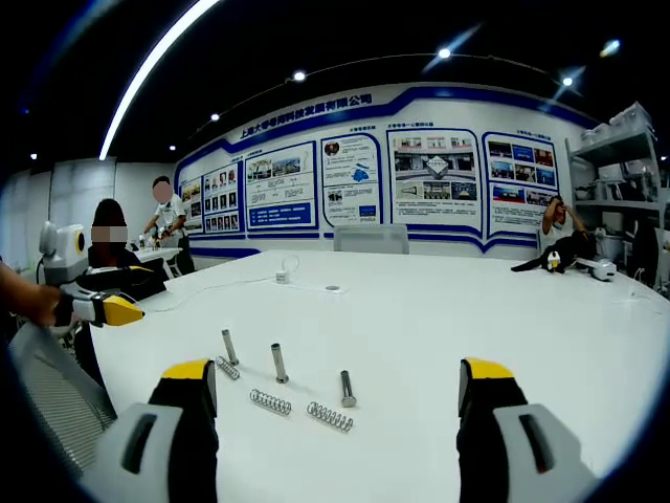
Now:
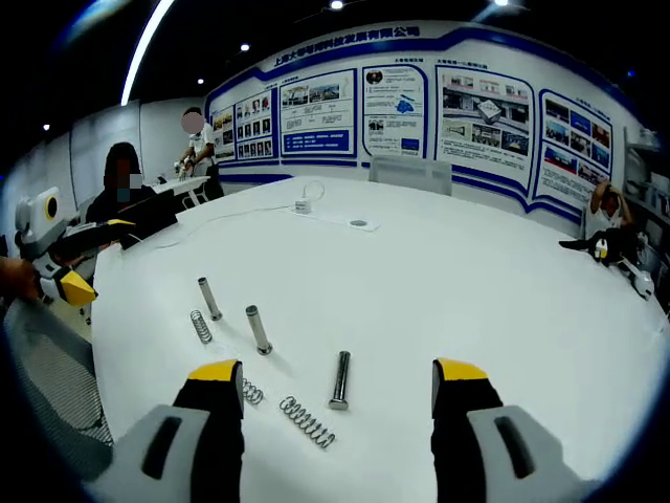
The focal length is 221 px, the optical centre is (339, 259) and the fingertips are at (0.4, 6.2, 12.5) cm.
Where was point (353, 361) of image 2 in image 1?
[351, 377]
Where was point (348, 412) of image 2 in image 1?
[357, 407]
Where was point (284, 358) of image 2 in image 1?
[300, 384]
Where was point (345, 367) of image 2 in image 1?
[348, 380]
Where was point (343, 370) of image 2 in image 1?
[347, 380]
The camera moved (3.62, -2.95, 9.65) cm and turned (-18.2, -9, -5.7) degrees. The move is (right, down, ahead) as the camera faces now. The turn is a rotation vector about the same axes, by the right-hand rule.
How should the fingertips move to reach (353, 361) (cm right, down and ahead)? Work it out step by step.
Same point in image 1: (351, 377)
Lens distortion: too large to triangulate
Depth by eye ≈ 20.0 cm
Right of the camera ≈ 1.4 cm
Down from the camera ≈ 10.0 cm
Offset = (right, down, depth) − fingertips = (1.4, 10.0, 20.0) − (0.4, 6.2, 12.5) = (1.0, 3.8, 7.5) cm
Would the fingertips close on that exact spot? no
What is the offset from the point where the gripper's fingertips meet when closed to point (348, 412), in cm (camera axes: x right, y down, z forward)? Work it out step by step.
Same point in image 1: (357, 407)
Lens distortion: noticeable, but triangulation still works here
With the camera's turn undone = (357, 407) rotated by (18.2, 9, 5.7) degrees = (378, 325)
Disparity in y = 325 − 412 = -87 px
Pixels from centre = 325 − 259 = 66 px
Depth = (focal length × move down − pixels from centre × move ahead) ÷ disparity = (221 × (-2.95) − 66 × 9.65) ÷ (-87) = (-651.95 − 636.9) ÷ (-87) = -1288.85 ÷ (-87) = 14.8 cm
Right of the camera ≈ 0.7 cm
Down from the camera ≈ 12.4 cm
Offset = (right, down, depth) − fingertips = (0.7, 12.4, 14.8) − (0.4, 6.2, 12.5) = (0.3, 6.2, 2.3) cm
Would the fingertips close on that exact spot? no
